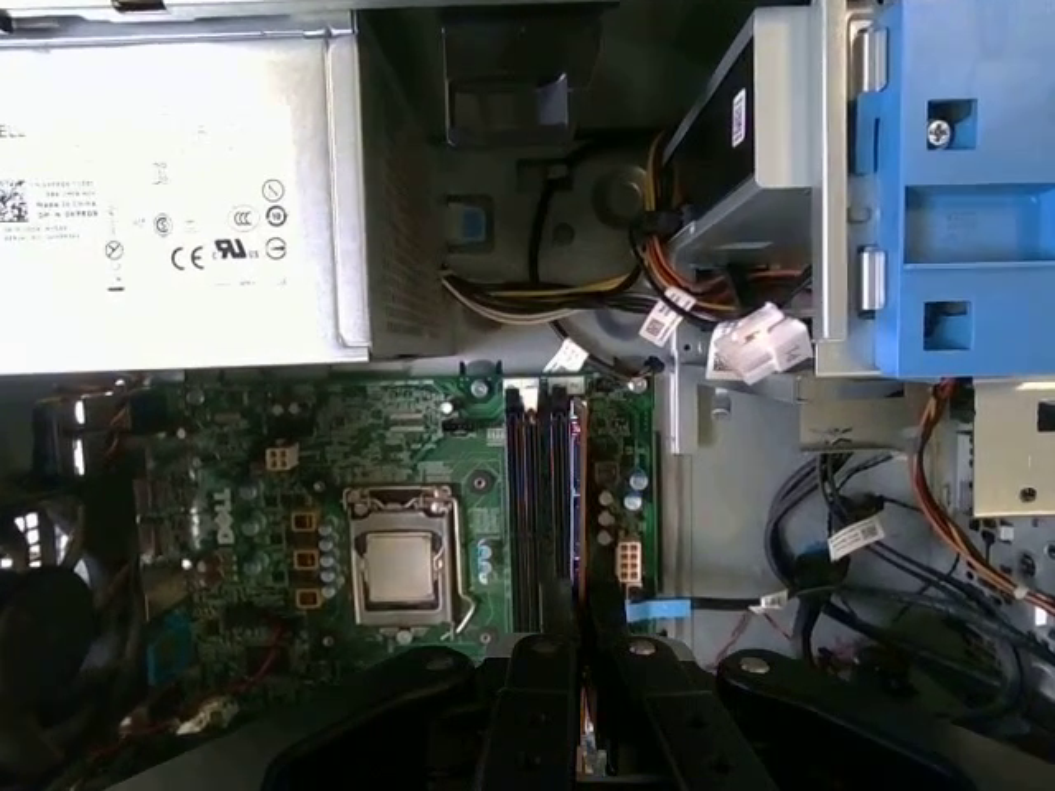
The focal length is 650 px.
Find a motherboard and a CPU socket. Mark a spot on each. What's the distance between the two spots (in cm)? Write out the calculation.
Motherboard: at (335, 523), depth: about 30.4 cm
CPU socket: at (407, 584), depth: about 30.3 cm
Gap in the image plane: about 4.4 cm
Depth gap = 30.4 - 30.3 = 0.1 cm
Distance = sqrt(gap in the image plane^2 + depth gap^2) = sqrt(4.4^2 + 0.1^2) = 4.4 cm
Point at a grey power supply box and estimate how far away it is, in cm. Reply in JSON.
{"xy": [218, 205], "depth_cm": 15.4}
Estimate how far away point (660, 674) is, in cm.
10.5
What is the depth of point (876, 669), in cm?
29.9
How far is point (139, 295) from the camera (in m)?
0.156
